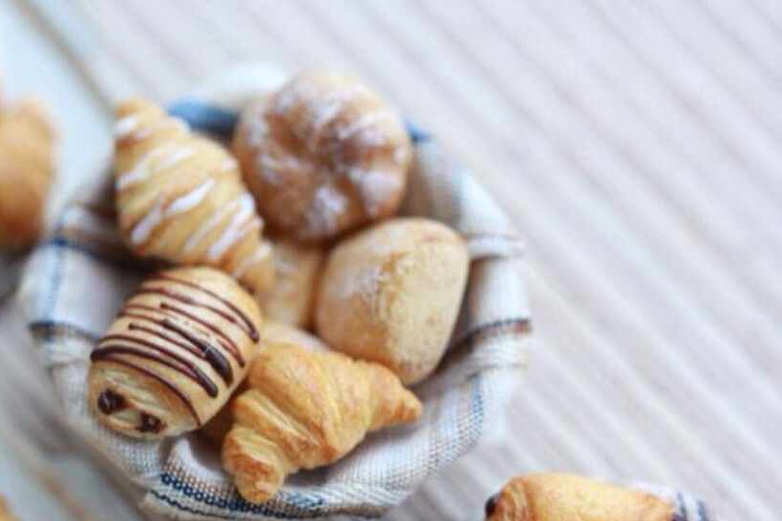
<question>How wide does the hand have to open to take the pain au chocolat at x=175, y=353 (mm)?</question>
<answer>11 millimetres</answer>
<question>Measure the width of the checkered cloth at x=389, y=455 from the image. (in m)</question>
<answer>0.041 metres</answer>
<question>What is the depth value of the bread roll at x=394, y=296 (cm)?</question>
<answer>14.7 centimetres</answer>
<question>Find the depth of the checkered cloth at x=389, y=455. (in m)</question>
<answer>0.147 metres</answer>
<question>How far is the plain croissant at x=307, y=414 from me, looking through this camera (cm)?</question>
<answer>14.1 centimetres</answer>
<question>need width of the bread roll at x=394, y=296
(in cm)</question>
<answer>1.2 centimetres</answer>
